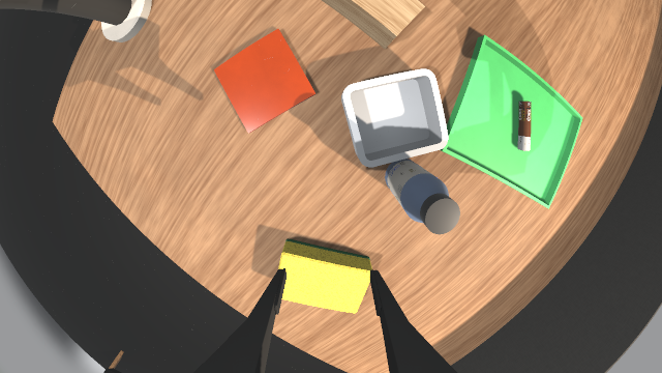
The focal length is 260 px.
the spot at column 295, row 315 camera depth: 370 mm
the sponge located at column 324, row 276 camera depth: 303 mm
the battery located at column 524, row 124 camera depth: 266 mm
